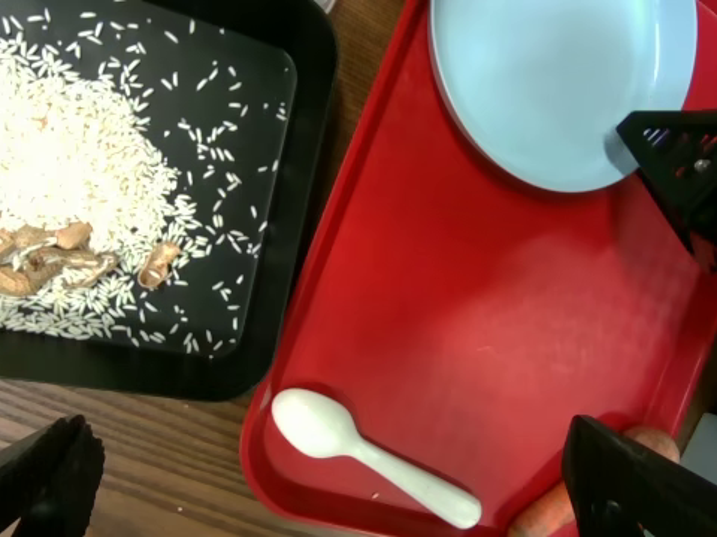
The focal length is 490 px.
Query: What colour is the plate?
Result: The plate is pale blue.
Query: Estimate the camera's range to the surface at [200, 367]. Give it in meters.
Result: Roughly 0.241 m
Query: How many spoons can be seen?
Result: One spoon
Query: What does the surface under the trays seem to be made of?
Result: Wood, or something wood-patterned
Query: Estimate, in the real 3D scene, the distance from the black tray at [289, 224] to the surface at [487, 270]. Give it in meters.
Result: Roughly 0.135 m
Query: Looking at this photo, what's the depth of the black tray at [289, 224] in meters?
Result: Roughly 0.232 m
Query: Which is further off, the surface at [33, 75] or the surface at [684, 498]?
Result: The surface at [33, 75]
